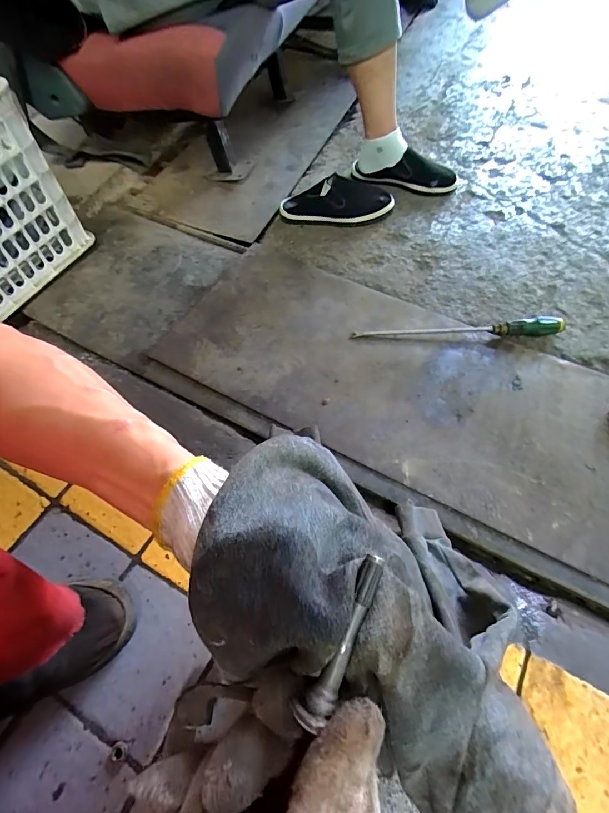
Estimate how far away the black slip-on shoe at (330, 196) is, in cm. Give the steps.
Edges: (281, 201), (393, 208)
Physical size across the view ≈ 25.7 cm
Size in the image = √((393 − 281)² + (208 − 201)²) = 112 px
Focal length ≈ 400 px
Distance from the camera = focal length × physical size ÷ size in the image = 400 × 25.7 ÷ 112 = 91.8 cm
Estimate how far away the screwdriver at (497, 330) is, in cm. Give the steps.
Edges: (355, 332), (564, 330)
Physical size across the view ≈ 38.2 cm
Size in the image = √((564 − 355)² + (332 − 330)²) = 209 px
Distance from the camera = focal length × physical size ÷ size in the image = 400 × 38.2 ÷ 209 = 73.1 cm
